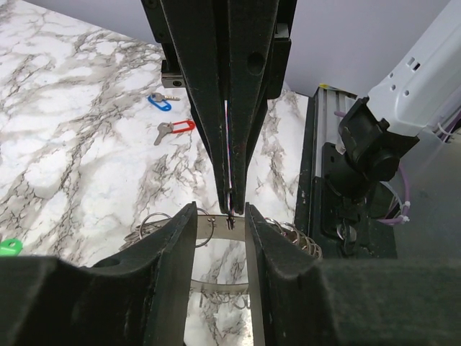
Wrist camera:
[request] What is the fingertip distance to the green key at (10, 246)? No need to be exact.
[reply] 0.28 meters.
